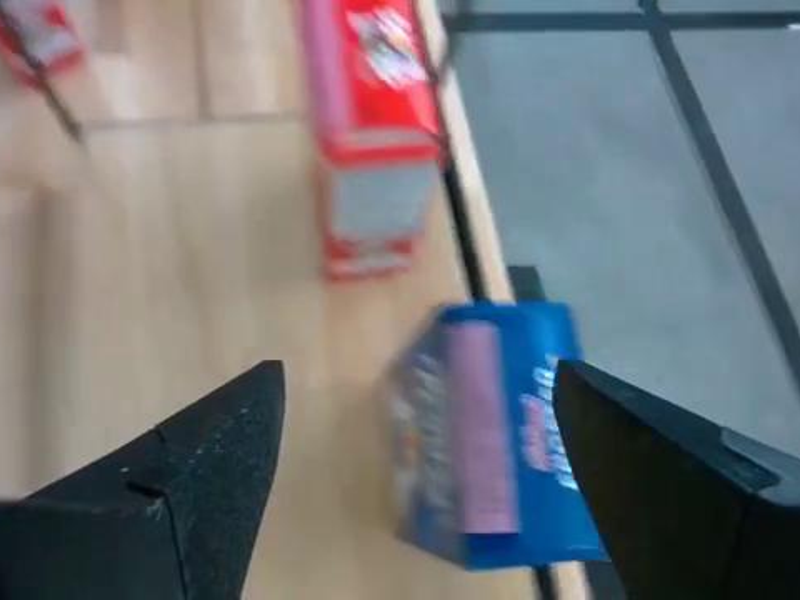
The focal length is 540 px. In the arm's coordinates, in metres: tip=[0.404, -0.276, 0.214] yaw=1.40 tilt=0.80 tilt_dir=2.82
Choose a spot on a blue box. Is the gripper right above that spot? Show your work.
Blue box: at (485, 440)
Where the gripper would land: (354, 474)
Error right in the picture ~ 0.022 m
Error up in the picture ~ -0.003 m
Picture right, in the arm's axes = (cos(yaw), sin(yaw)) = (cos(1.40), sin(1.40)) = (0.170, 0.985)
Picture up, in the arm's axes = (-sin(yaw), cos(yaw)) = (-0.985, 0.170)
Move = error right * picture right + error up * picture up = 0.022 * (0.170, 0.985) + (-0.003) * (-0.985, 0.170) = (0.007, 0.021) m
Target = tip + move = (0.404, -0.276) + (0.007, 0.021) = (0.411, -0.255) m
Length of the move = sqrt(0.007**2 + 0.021**2) = 0.022 m
Lined up (within 0.02 m)? 0.022 >= 0.02, so no
